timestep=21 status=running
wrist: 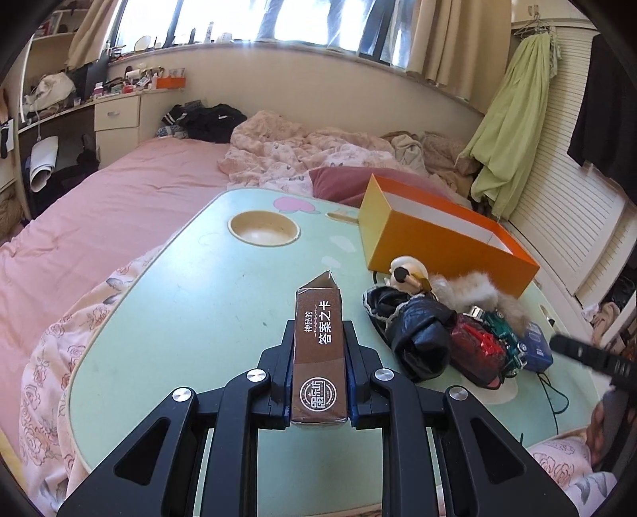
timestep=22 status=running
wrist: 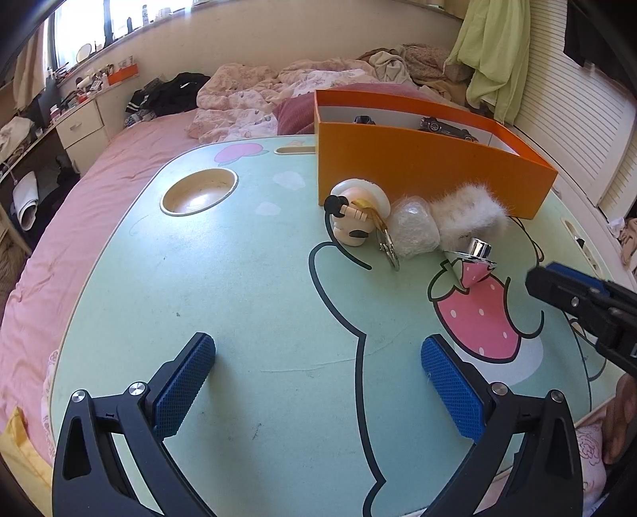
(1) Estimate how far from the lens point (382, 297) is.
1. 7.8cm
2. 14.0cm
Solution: 2.
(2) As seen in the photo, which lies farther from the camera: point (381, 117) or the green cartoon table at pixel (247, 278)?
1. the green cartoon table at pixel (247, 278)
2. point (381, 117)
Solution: 2.
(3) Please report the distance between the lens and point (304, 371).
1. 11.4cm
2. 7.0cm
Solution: 1.
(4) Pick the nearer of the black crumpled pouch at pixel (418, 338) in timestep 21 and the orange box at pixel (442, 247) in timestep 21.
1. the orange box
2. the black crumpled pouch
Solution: 2.
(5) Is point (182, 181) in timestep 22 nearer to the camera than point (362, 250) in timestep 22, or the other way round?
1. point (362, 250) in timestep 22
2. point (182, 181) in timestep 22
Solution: 1.
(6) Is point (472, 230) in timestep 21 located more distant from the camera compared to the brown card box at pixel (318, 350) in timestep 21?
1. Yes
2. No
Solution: 1.
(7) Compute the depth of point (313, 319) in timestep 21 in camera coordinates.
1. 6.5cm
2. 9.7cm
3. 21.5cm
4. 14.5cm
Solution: 2.
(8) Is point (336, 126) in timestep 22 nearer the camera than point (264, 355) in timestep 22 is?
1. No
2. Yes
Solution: 1.
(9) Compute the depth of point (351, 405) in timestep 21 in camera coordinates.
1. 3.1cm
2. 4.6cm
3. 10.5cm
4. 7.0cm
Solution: 4.
